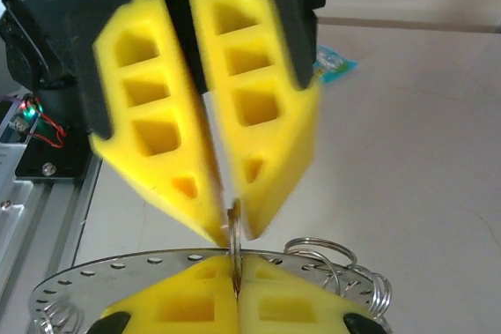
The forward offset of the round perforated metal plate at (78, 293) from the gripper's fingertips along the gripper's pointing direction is 18 millimeters.
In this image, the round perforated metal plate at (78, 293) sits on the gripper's left.
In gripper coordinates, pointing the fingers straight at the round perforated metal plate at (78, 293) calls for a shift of 57 millimeters left and 29 millimeters down.
